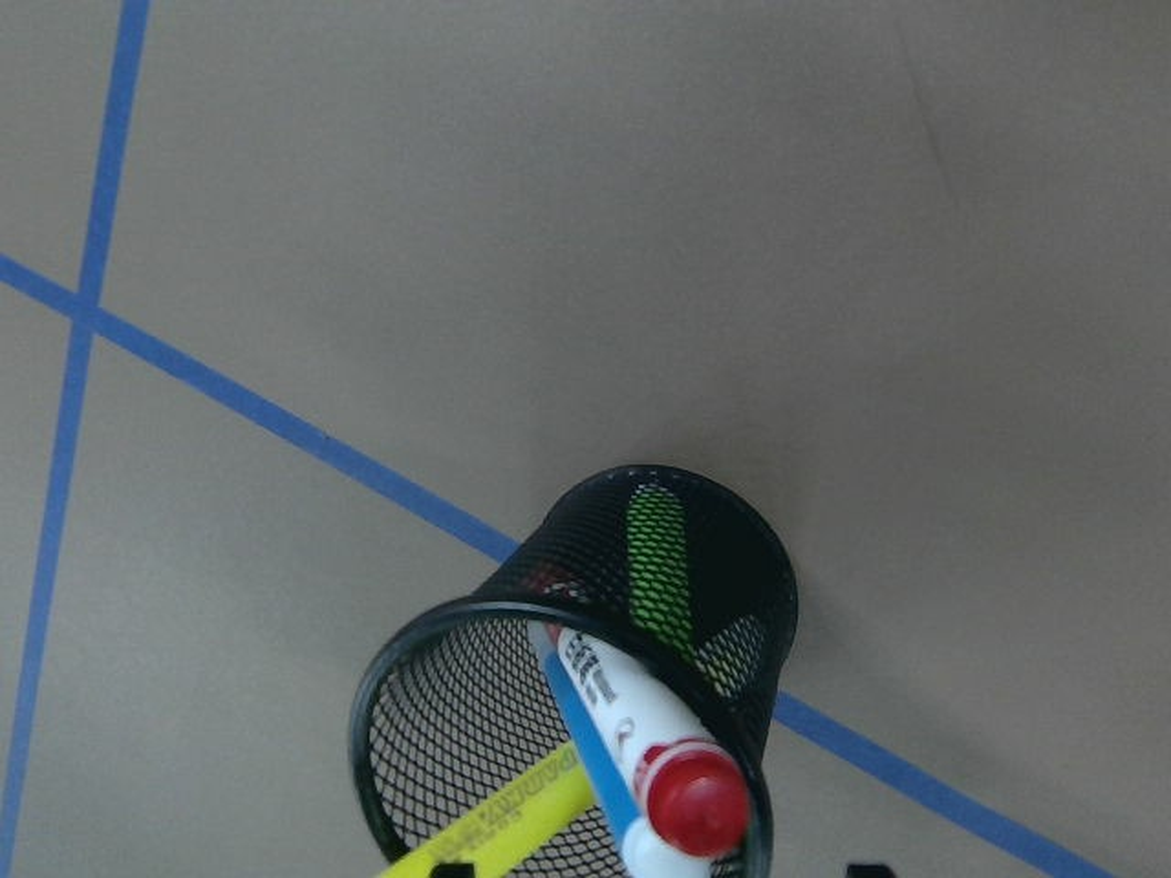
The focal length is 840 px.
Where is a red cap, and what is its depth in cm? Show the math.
Location: (698, 794)
Edge pixels: (647, 813), (745, 789)
Size in the image = √((745 - 647)² + (813 - 789)²) = 101 px
Physical size ≈ 1.4 cm
Distance from the camera = focal length × physical size / size in the image = 840 × 1.4 / 101 = 11.6 cm
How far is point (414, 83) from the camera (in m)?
0.24
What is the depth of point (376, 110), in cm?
24.3
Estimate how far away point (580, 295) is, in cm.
23.9
